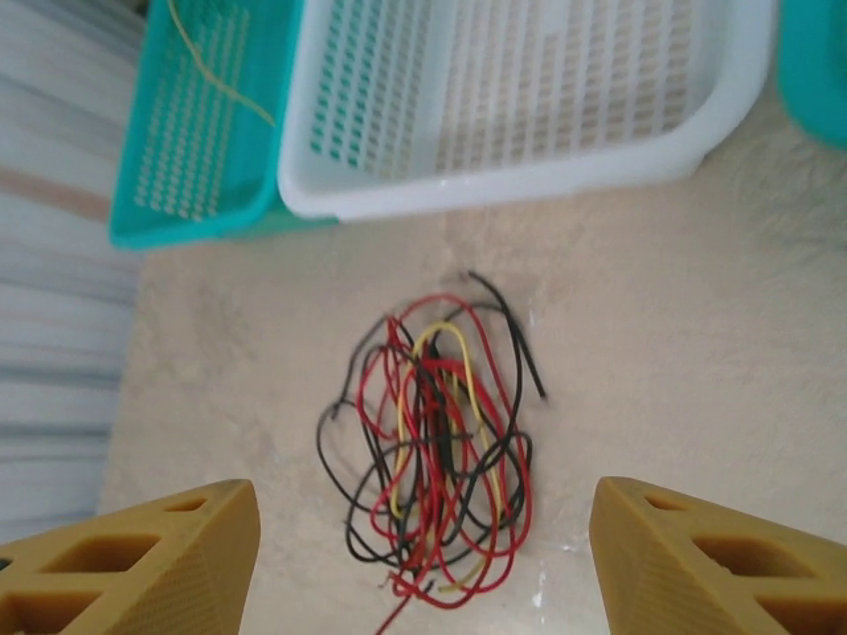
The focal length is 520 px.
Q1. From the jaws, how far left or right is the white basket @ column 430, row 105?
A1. right 3 mm

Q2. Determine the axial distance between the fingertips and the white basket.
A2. approx. 355 mm

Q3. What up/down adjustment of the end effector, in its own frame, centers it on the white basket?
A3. up 37 mm

